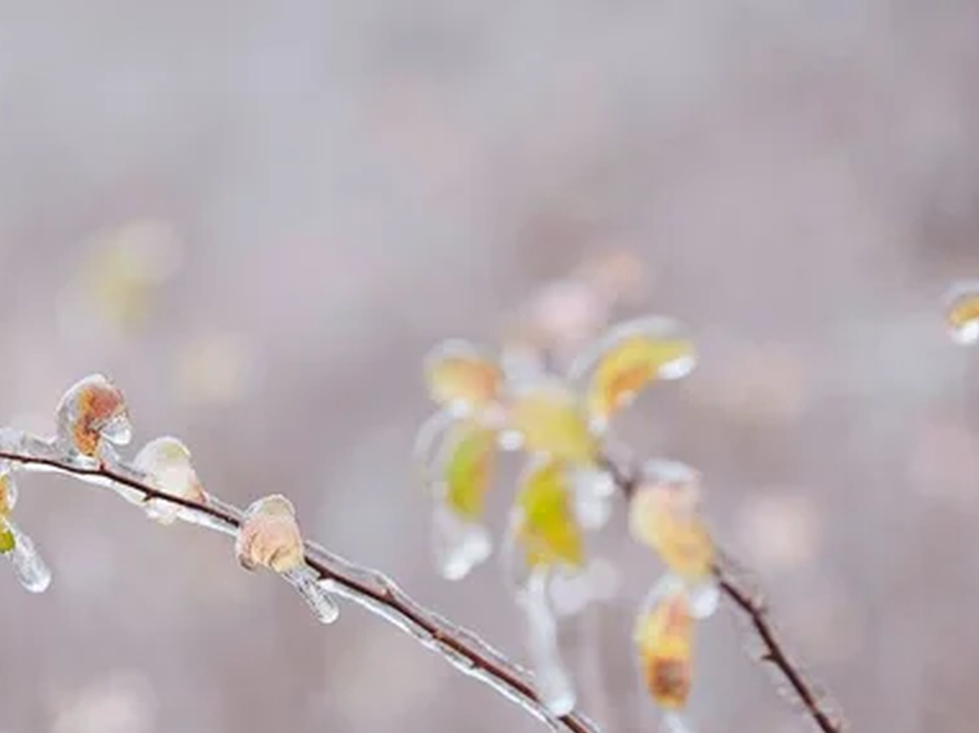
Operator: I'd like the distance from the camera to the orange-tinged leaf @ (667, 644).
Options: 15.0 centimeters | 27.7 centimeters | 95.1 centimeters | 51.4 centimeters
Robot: 27.7 centimeters
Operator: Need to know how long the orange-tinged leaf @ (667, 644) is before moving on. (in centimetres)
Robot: 1.6 centimeters
